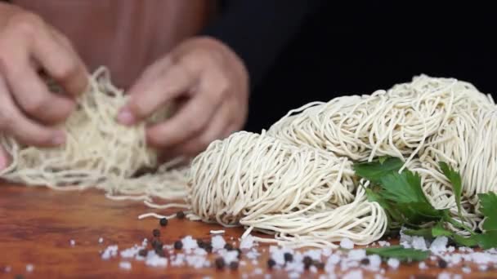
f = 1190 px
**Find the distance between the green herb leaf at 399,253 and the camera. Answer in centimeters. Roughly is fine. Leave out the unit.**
71

